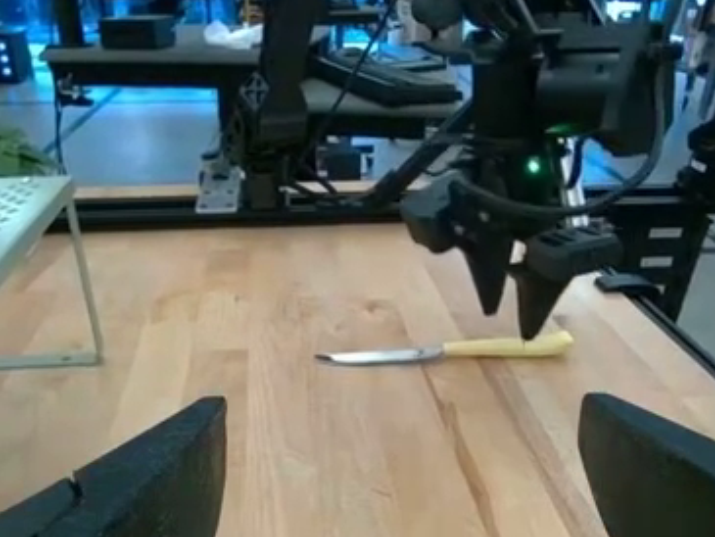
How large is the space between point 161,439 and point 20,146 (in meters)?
0.678

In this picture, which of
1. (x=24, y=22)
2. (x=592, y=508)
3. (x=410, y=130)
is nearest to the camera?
(x=592, y=508)

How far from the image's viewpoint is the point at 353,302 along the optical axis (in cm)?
61.0

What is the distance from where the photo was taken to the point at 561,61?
39.6cm

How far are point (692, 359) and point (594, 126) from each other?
25.7cm

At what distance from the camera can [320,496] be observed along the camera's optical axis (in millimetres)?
379

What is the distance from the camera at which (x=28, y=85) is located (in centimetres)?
496.9

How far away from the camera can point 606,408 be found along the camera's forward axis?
98mm

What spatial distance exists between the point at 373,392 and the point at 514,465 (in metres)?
0.119

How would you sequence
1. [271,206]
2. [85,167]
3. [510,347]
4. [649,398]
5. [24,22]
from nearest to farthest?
[649,398]
[510,347]
[271,206]
[85,167]
[24,22]

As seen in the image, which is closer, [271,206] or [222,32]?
[271,206]

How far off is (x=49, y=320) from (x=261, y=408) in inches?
9.46

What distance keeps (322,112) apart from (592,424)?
107.1cm

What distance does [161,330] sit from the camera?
556 mm

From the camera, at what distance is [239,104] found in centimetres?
74.7

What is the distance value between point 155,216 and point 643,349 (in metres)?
0.561

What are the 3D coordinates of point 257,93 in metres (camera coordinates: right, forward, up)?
(-0.113, 0.721, 0.196)

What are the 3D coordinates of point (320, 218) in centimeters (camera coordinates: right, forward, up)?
(-4.7, 79.7, 6.1)

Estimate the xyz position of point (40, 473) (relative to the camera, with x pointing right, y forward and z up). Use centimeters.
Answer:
(-20.3, 39.1, -13.1)

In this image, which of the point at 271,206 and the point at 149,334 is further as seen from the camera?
the point at 271,206

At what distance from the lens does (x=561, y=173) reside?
46.0 cm

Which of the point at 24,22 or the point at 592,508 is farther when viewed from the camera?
the point at 24,22

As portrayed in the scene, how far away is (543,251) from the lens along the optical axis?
41.5 cm
